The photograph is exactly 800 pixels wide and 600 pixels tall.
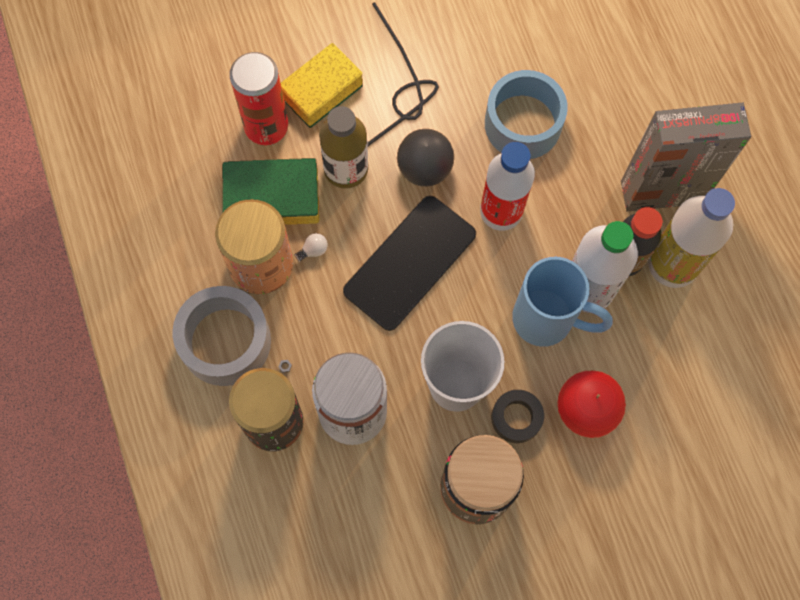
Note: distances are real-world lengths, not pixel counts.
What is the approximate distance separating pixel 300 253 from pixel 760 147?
1.843 feet

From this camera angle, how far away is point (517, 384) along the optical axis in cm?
123.8

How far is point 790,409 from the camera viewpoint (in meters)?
1.233

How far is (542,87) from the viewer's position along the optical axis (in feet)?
4.300

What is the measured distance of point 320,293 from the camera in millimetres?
1267

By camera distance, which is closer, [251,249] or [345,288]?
[251,249]

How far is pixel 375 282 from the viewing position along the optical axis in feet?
4.144

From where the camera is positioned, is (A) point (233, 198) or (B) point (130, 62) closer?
(A) point (233, 198)

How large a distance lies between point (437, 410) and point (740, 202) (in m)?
0.436

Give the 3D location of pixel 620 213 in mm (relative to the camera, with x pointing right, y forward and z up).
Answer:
(258, 1299, 101)

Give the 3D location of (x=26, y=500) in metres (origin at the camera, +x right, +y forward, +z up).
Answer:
(-0.631, 1.876, -0.338)

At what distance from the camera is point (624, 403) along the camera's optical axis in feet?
3.880

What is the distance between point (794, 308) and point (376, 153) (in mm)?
514

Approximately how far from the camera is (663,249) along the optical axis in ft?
3.981

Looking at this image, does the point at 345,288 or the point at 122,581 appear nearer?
the point at 345,288

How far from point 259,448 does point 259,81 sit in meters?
0.397

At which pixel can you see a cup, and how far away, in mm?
(461,364), 1240 mm

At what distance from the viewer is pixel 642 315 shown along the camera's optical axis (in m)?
1.263
